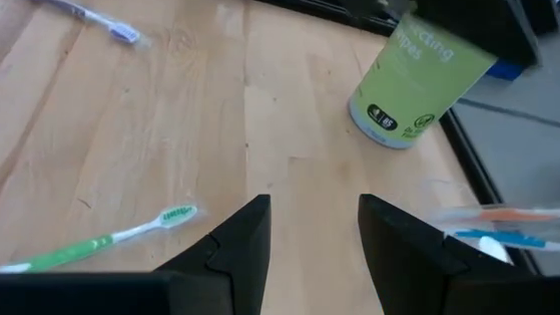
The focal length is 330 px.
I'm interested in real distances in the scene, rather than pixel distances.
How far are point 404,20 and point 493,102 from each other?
261.7cm

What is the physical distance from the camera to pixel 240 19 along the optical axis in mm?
473

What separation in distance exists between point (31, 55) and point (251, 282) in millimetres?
363

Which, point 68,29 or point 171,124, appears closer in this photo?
point 171,124

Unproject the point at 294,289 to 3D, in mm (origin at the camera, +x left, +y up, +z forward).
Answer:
(-12, -109, 269)

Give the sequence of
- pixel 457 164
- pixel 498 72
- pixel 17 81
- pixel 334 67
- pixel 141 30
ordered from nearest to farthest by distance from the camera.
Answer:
pixel 17 81
pixel 141 30
pixel 457 164
pixel 334 67
pixel 498 72

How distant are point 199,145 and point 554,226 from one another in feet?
0.967

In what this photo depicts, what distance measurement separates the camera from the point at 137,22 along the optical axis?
1.301 ft

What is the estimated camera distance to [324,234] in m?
0.308

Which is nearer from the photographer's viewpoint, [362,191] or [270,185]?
[270,185]

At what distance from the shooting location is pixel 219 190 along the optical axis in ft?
0.985

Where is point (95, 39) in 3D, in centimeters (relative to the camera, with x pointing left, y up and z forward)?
(20.4, 13.0, 35.7)

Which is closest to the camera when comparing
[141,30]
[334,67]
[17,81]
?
[17,81]

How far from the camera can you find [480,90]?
251.2 centimetres

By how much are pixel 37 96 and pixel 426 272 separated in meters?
0.348

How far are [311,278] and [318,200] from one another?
0.079 m

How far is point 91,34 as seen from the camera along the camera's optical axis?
0.360 metres

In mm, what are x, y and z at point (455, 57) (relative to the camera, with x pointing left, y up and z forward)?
(-168, 95, 305)

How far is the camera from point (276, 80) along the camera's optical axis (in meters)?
0.419

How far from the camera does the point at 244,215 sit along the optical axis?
3.46 inches

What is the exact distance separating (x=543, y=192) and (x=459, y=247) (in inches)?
97.52

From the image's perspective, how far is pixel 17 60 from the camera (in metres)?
0.309

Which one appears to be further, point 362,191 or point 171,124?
point 362,191
